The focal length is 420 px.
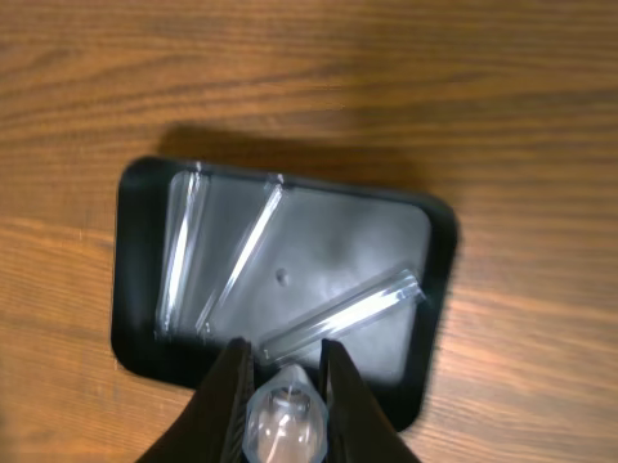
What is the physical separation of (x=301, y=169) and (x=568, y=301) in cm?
16.8

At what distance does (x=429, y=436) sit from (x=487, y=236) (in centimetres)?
13.0

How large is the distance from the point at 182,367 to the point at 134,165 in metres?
0.132

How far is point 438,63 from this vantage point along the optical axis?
0.778 feet

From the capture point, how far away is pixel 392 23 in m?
0.238

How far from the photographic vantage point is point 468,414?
0.259 metres

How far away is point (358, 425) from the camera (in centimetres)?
6.5

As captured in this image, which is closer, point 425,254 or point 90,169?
point 425,254

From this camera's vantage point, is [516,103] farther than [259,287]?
No

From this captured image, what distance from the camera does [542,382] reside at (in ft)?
0.819

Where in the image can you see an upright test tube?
(282, 421)

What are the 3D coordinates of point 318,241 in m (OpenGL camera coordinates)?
(0.006, -0.006, -0.259)

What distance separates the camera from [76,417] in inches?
12.06

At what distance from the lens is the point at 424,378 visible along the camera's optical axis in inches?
8.91

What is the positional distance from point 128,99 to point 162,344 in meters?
0.163

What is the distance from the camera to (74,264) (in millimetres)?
290

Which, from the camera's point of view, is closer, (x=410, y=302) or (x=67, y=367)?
(x=410, y=302)

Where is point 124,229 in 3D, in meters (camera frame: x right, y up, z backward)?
(-0.107, 0.001, -0.238)
